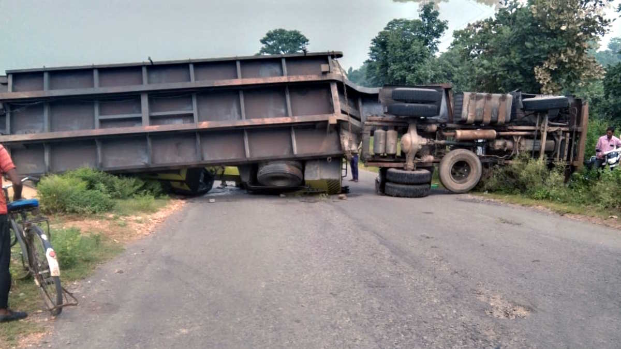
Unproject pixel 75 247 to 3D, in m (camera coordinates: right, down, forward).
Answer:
(-2.72, 0.85, 5.55)

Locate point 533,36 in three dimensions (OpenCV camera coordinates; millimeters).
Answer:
(6558, -4043, 14055)

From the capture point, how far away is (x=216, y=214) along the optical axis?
9.38 metres

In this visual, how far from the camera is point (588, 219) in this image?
27.5 ft

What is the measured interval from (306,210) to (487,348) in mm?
6476

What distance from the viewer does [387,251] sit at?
19.6 feet

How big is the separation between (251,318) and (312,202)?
22.6ft

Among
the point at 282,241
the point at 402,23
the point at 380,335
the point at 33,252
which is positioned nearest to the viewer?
the point at 380,335

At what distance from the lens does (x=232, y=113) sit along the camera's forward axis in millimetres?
11414

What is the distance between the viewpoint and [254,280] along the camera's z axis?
4945 mm

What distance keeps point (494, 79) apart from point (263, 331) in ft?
45.5

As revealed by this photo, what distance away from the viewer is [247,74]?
1138 cm

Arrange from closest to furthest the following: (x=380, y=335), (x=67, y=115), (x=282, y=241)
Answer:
1. (x=380, y=335)
2. (x=282, y=241)
3. (x=67, y=115)

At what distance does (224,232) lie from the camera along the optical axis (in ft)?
24.6

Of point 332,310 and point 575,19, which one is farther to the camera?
point 575,19

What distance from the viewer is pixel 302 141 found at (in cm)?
1155

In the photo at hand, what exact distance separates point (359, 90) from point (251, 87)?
2960mm

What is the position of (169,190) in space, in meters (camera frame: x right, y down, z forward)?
(-3.75, 0.43, 12.73)

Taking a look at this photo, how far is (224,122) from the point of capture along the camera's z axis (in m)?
11.1

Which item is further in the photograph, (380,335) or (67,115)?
(67,115)

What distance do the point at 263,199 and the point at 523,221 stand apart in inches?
230

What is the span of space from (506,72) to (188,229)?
36.9 ft

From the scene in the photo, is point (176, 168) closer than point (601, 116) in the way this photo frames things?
Yes
